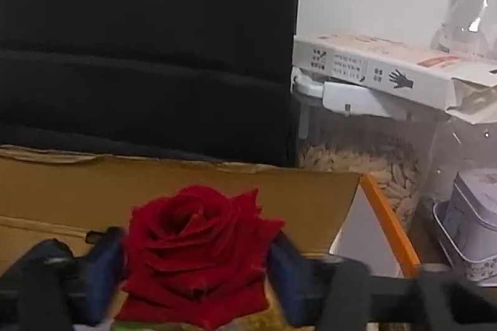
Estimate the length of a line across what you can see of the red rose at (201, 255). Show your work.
Physical span ~ 3.8 cm
Opposite edges: (194, 325), (208, 187)
Span in the image = sqrt((208 - 194)**2 + (325 - 187)**2) = 139 px
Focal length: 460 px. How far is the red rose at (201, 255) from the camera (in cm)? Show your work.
Depth = focal length * physical span / span in the image = 460 * 3.8 / 139 = 12.6 cm
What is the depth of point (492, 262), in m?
0.265
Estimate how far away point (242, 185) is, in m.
0.299
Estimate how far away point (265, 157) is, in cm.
31.4
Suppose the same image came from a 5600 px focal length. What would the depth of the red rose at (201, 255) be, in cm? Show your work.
Depth = focal length * physical span / span in the image = 5600 * 3.8 / 139 = 153.1 cm
